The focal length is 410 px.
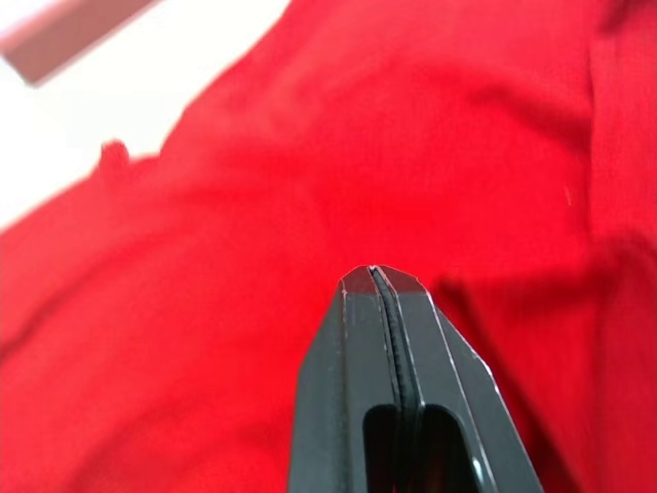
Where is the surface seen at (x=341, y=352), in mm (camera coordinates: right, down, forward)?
(2, 17, 63)

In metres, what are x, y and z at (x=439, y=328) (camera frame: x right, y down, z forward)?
(0.019, 0.014, 0.071)

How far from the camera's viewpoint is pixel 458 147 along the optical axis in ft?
0.421

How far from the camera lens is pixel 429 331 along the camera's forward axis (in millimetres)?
69

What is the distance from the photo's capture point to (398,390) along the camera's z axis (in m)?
0.059

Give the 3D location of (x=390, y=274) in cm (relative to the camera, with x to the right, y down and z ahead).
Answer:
(1.2, 0.6, 8.1)

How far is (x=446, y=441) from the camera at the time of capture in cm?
5.6

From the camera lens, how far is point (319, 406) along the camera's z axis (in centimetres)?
5.9

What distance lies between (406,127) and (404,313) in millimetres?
86

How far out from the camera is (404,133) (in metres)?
0.137

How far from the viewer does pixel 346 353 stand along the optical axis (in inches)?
2.45

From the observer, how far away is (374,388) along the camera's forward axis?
59 mm

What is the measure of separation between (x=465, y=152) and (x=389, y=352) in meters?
0.084

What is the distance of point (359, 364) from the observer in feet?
0.200
